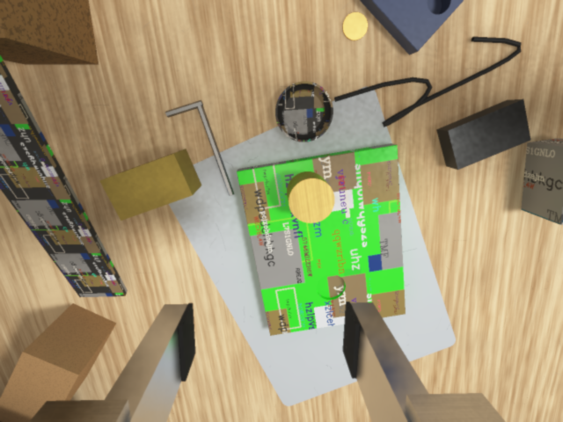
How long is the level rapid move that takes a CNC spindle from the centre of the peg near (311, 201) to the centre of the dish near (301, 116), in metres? 0.069
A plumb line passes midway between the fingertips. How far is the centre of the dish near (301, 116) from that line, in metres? 0.094
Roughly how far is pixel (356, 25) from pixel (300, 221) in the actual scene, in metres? 0.172
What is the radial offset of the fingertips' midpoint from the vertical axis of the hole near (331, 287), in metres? 0.100
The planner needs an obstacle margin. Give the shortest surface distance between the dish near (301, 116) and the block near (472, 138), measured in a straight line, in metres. 0.099
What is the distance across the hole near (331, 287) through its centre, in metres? 0.029
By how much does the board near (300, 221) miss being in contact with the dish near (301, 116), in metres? 0.015
